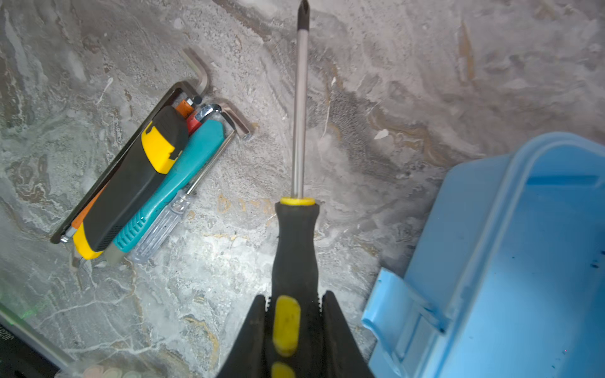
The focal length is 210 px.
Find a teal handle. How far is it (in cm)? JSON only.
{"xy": [206, 139], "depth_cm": 19.2}
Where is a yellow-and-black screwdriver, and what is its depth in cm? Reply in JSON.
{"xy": [295, 340], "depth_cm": 7.1}
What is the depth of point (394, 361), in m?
0.14
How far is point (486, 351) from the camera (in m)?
0.18
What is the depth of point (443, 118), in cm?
18.3
